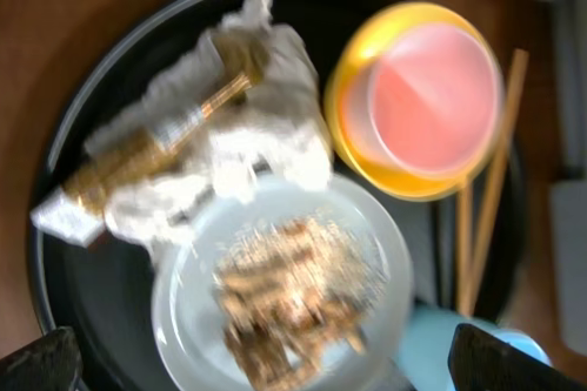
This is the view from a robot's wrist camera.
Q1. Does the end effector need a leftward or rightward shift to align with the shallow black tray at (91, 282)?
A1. Left.

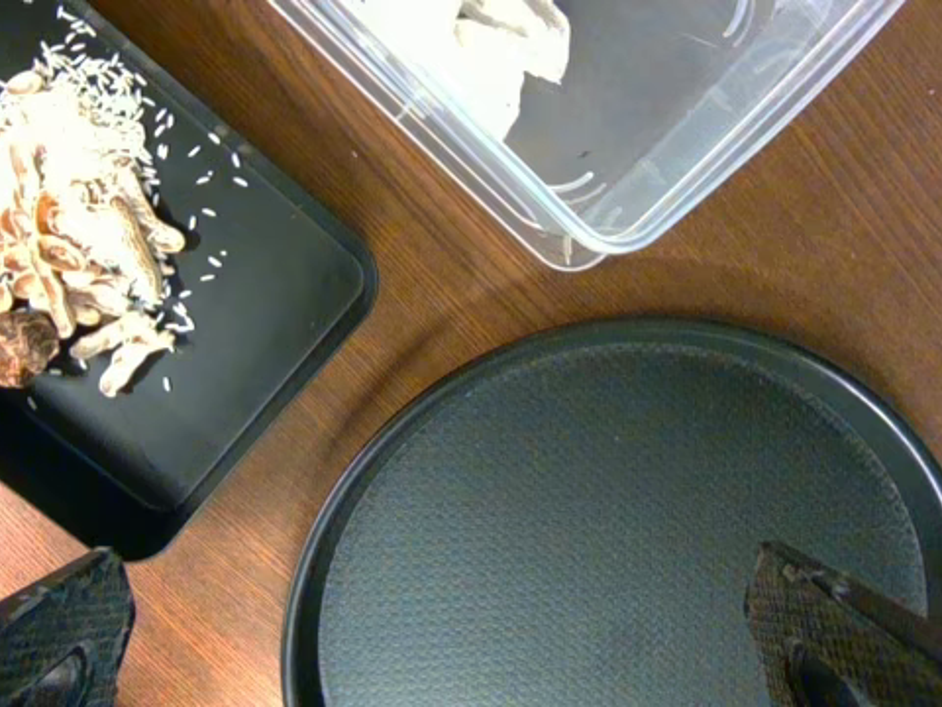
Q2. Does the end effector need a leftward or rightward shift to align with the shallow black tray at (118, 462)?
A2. Left.

